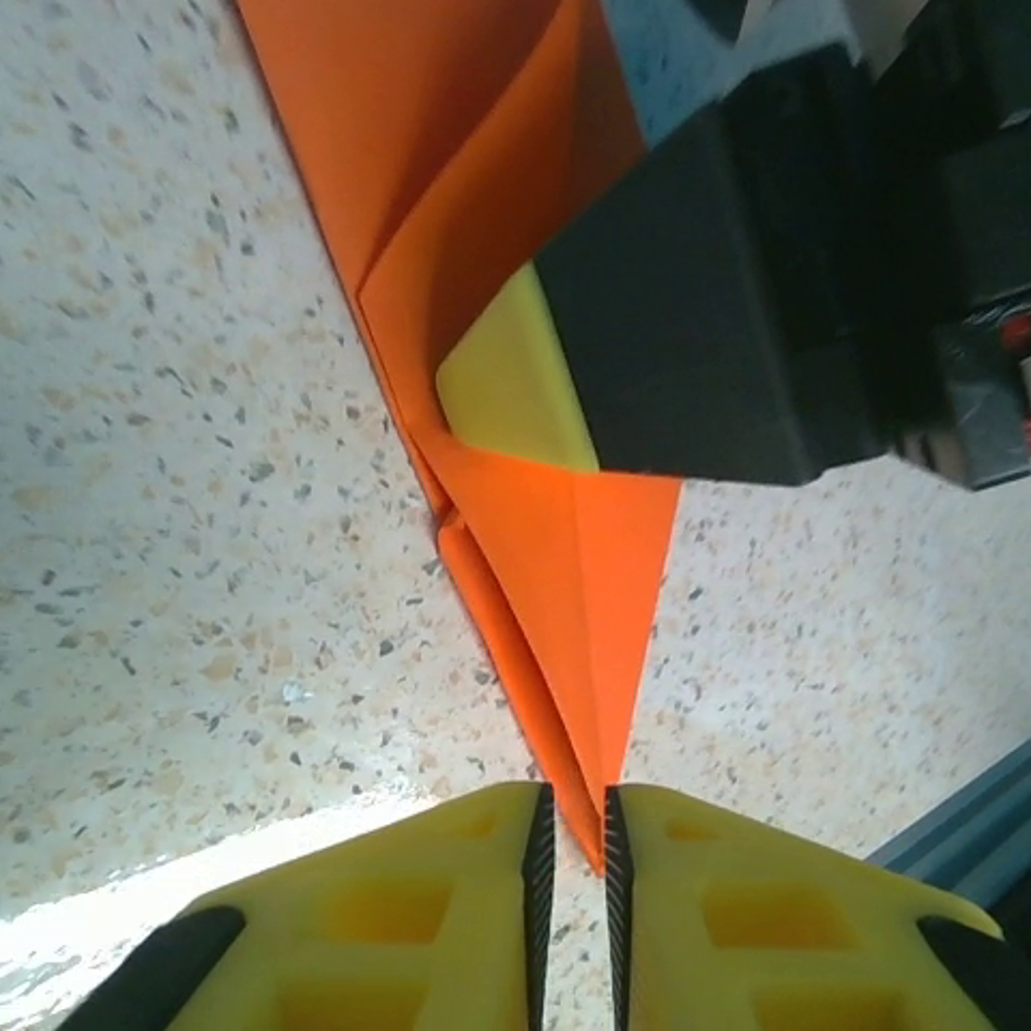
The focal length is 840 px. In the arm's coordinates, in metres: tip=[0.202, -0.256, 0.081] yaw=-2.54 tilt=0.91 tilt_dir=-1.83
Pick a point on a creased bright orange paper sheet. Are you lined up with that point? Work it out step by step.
Creased bright orange paper sheet: pixel (456, 127)
Spot straight below the gripper: (299, 730)
Offset right in the image: about 0.028 m
Offset up in the image: about 0.117 m
Image right, in the arm's axes = (cos(yaw), sin(yaw)) = (cos(-2.54), sin(-2.54)) = (-0.824, -0.566)
Image up, in the arm's axes = (-sin(yaw), cos(yaw)) = (0.566, -0.824)
Move = offset right * image right + offset up * image up = 0.028 * (-0.824, -0.566) + 0.117 * (0.566, -0.824) = (0.043, -0.112) m
New position = tip + move = (0.202, -0.256) + (0.043, -0.112) = (0.245, -0.368) m
Length of the move = sqrt(0.043^2 + (-0.112)^2) = 0.120 m
Lined up (within 0.02 m)? 0.120 >= 0.02, so no
